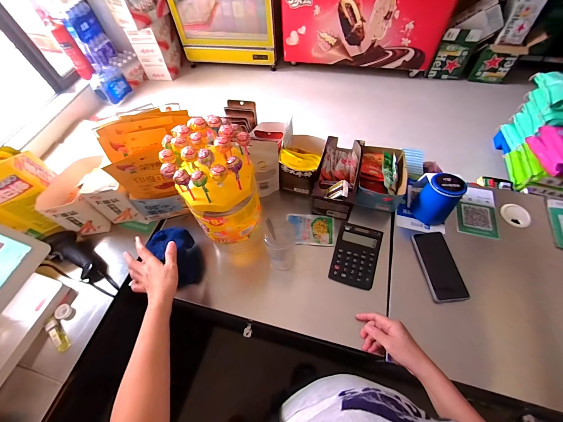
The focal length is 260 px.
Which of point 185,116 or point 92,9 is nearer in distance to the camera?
point 185,116

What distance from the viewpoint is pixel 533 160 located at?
1446 millimetres

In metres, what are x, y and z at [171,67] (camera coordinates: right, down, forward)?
(-0.958, -1.244, 2.220)

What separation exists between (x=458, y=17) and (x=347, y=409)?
9.341 ft

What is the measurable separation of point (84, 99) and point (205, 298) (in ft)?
6.997

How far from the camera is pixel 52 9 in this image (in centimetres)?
171.0

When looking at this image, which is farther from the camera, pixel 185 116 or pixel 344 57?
pixel 344 57

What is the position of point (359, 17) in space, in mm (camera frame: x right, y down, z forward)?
(607, -1501, 1983)

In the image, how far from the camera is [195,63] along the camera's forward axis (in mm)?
2381

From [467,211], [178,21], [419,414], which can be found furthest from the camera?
[178,21]

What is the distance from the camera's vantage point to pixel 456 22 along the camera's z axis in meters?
2.083

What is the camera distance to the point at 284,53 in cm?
228.4

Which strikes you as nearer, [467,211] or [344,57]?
[467,211]

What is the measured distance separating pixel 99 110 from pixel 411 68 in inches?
102.94

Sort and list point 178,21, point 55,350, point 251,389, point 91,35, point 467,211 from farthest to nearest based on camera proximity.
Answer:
point 178,21, point 91,35, point 251,389, point 467,211, point 55,350

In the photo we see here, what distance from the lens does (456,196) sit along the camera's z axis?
55.3 cm

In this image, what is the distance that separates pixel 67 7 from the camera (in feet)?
5.681

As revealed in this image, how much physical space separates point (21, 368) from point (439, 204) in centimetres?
95.5

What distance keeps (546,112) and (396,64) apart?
1.115m

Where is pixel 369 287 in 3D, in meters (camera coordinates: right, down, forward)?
(0.197, 0.172, 0.574)

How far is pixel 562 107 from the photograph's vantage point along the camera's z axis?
147.8cm

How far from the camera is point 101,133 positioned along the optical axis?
534 millimetres

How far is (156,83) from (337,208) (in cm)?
233.0
